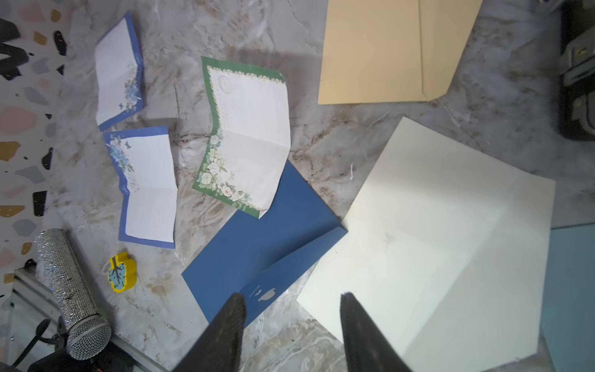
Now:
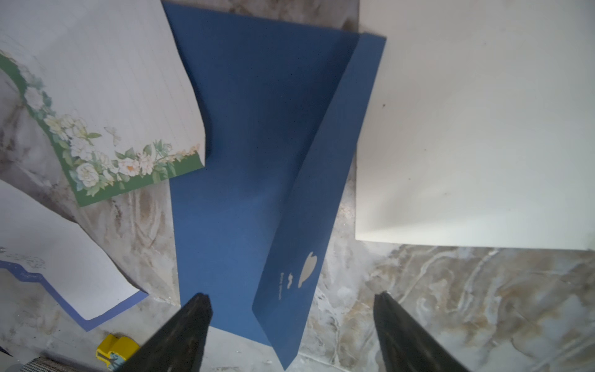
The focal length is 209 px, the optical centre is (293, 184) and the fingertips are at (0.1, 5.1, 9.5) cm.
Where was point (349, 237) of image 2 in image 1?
[293, 297]
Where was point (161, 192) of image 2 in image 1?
[229, 210]
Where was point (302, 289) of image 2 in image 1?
[258, 303]
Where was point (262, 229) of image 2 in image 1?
[257, 262]
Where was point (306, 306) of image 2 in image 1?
[251, 318]
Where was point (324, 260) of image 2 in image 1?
[276, 299]
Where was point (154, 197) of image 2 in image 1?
[224, 210]
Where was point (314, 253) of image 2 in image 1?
[275, 290]
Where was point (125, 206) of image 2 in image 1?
[207, 201]
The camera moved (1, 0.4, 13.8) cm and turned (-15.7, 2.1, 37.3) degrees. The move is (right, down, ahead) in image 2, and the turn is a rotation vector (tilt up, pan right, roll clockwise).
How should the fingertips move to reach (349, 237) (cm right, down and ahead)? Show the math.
Same point in image 1: (293, 297)
Lens distortion: small, but non-square pixels can throw off triangulation
Estimated depth ~ 12.8 cm
Right of the camera ~ 3.4 cm
Down from the camera ~ 3.0 cm
Offset = (right, down, depth) - fingertips = (3.4, 3.0, 12.8) - (0.1, 5.1, 9.5) = (3.3, -2.1, 3.3) cm
If I closed now, would that point be between the fingertips? no
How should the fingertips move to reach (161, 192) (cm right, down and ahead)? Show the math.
Same point in image 1: (229, 210)
Lens distortion: small
Without the rotation = (229, 210) rotated by (15.7, -2.1, -37.3) degrees = (233, 192)
Shift in x = 233 - 161 = 72 px
Pixels from centre = 233 - 293 = -60 px
Depth = (focal length * move right - pixels from centre * move ahead) / shift = (209 * 1 - (-60) * 13.8) / 72 = (209 - (-828)) / 72 = 1037 / 72 = 14.4 cm
Right of the camera = (x - centre x) * depth / focal length = (161 - 293) * 14.4 / 209 = -9.1 cm
Down from the camera = (y - centre y) * depth / focal length = (192 - 184) * 14.4 / 209 = 0.6 cm
Offset = (right, down, depth) - fingertips = (-9.1, 0.6, 14.4) - (0.1, 5.1, 9.5) = (-9.2, -4.5, 4.9) cm
If I closed now, would that point be between the fingertips? no
